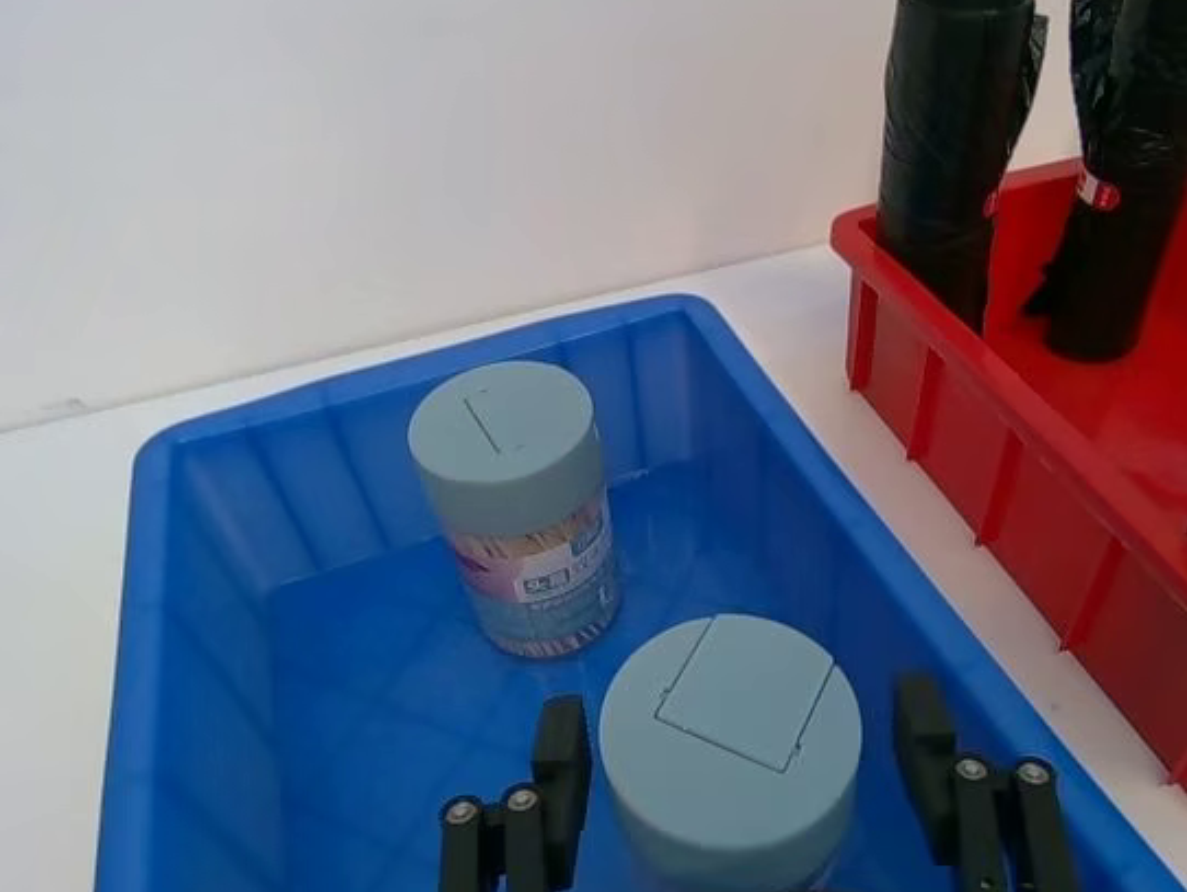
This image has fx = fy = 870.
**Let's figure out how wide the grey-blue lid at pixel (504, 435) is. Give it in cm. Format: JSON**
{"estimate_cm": 4.5}

